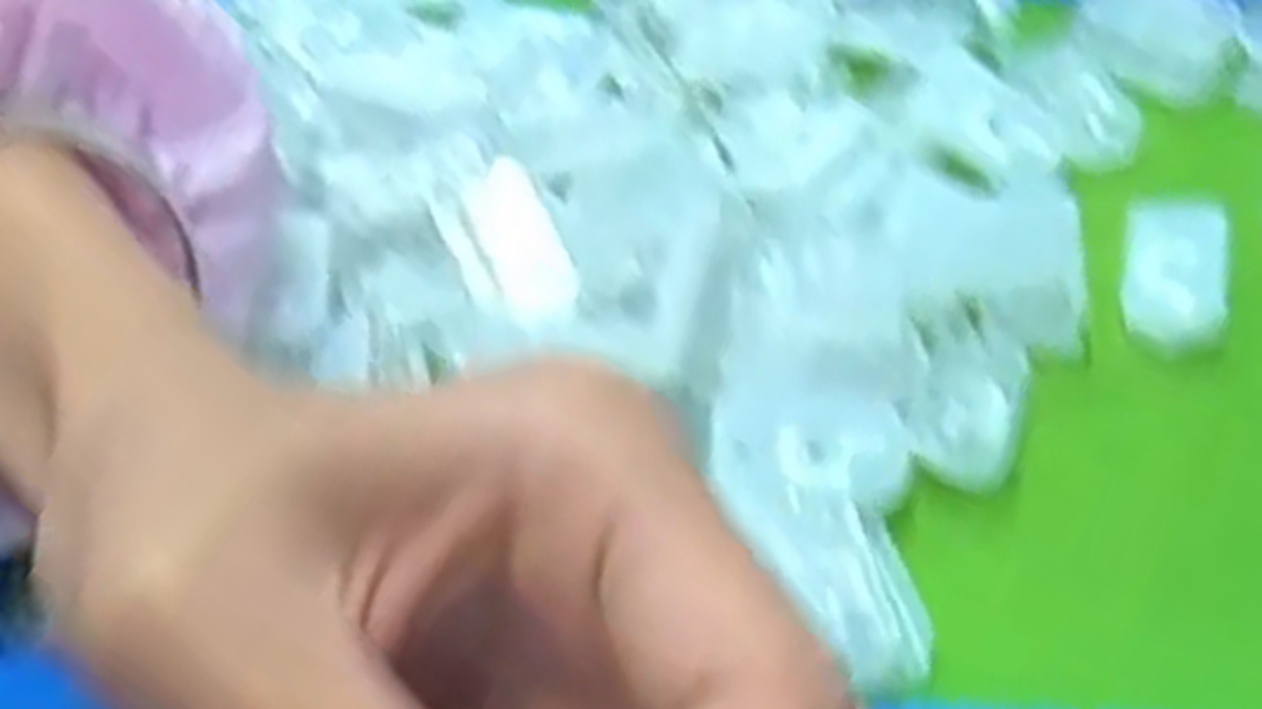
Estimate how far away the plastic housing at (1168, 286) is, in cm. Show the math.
Endpoints: (1174, 199), (1175, 355)
Physical size ≈ 3.3 cm
Apparent size = √((1175 − 1174)² + (355 − 199)²) = 156 px
Focal length ≈ 1680 px
Distance from the camera = focal length × physical size ÷ apparent size = 1680 × 3.3 ÷ 156 = 35.5 cm
